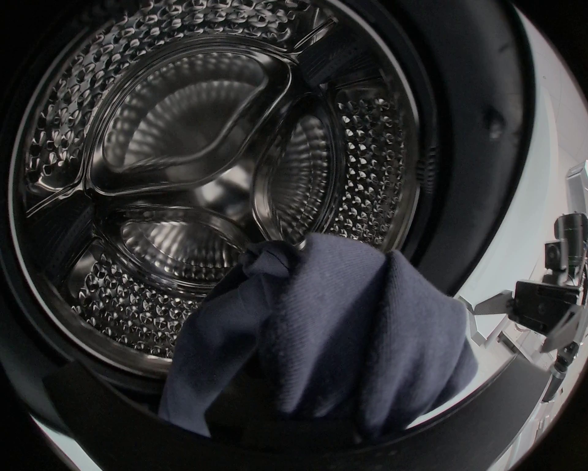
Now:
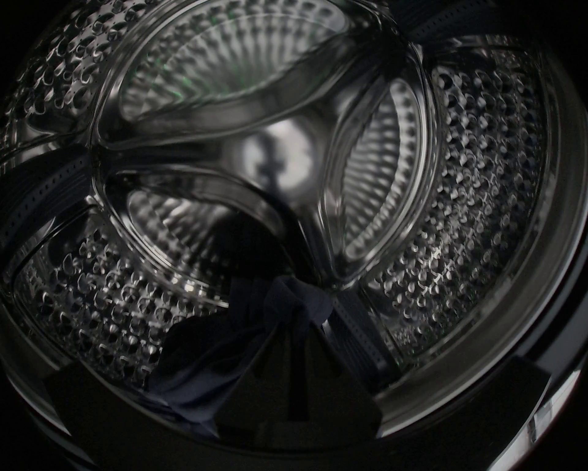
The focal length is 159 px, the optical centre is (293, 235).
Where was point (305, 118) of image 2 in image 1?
[235, 166]
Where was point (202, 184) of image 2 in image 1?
[176, 214]
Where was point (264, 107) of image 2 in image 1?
[212, 160]
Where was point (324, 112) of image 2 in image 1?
[247, 159]
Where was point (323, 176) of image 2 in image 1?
[254, 197]
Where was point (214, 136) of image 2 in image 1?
[181, 183]
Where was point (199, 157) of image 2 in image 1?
[173, 197]
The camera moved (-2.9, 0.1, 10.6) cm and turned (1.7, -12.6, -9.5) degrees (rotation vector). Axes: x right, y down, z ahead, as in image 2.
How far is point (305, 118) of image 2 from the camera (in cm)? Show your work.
Match in image 1: (235, 166)
Lens distortion: too large to triangulate
Estimated depth ~ 12.3 cm
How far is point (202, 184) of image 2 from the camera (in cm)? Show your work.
Match in image 1: (176, 214)
Lens distortion: too large to triangulate
Estimated depth ~ 15.4 cm
